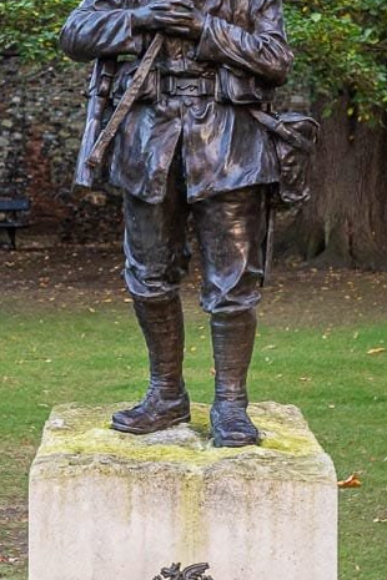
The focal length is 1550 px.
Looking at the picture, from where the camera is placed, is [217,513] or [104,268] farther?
[104,268]

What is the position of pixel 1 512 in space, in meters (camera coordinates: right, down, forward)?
(-1.18, 1.36, 9.46)

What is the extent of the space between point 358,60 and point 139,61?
40.2 feet

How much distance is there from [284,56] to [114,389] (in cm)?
819

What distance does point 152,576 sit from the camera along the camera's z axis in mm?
4553

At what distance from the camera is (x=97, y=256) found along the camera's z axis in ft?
76.8

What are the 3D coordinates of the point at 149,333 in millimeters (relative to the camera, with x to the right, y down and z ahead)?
(-147, 145, 5146)

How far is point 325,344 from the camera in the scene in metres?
15.1

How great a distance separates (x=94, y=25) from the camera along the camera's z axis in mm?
4869

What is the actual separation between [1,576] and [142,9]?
14.1 ft

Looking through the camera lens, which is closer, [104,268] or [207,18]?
[207,18]

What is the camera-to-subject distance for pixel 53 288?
2011cm

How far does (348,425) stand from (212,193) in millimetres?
6963

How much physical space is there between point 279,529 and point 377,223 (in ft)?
53.6

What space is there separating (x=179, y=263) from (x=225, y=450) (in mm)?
667

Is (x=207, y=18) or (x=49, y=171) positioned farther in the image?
(x=49, y=171)

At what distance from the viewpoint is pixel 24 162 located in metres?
25.1

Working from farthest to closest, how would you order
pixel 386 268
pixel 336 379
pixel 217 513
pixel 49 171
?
pixel 49 171
pixel 386 268
pixel 336 379
pixel 217 513

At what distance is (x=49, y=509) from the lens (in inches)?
179

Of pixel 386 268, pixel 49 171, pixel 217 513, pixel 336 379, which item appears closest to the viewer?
pixel 217 513

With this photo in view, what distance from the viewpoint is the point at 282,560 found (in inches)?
179

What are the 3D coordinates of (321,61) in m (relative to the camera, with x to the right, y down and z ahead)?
(1.39, -2.47, 17.16)

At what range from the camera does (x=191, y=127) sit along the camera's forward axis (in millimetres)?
4797
